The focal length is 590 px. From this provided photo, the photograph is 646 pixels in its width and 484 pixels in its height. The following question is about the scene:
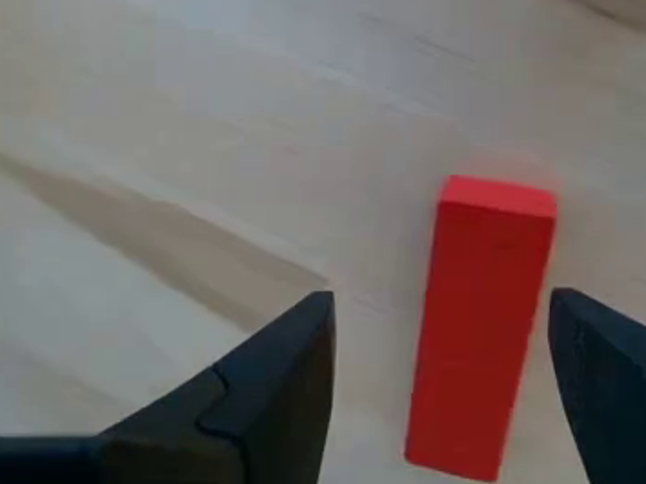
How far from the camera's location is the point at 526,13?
0.366 feet

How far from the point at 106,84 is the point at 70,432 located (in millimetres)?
135

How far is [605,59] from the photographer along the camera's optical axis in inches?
4.30

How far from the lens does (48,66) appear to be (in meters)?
0.16

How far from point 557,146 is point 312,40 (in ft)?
0.19

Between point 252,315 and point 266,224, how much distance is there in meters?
0.03

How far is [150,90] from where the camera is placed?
15.3 centimetres

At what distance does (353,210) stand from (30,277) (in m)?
0.12

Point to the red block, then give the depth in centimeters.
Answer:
[481,322], 12.9 centimeters

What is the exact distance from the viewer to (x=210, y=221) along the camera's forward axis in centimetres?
16.4

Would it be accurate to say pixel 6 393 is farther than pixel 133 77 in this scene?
Yes

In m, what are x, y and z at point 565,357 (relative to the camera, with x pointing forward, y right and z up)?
(0.094, 0.040, -0.019)

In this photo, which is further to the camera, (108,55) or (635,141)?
(108,55)

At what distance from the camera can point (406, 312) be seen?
0.15 m

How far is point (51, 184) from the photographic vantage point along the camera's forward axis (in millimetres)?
180

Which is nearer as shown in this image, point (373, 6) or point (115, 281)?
point (373, 6)

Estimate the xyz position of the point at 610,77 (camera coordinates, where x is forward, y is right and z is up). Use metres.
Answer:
(0.110, 0.057, 0.033)

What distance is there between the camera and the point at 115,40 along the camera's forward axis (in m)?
0.15
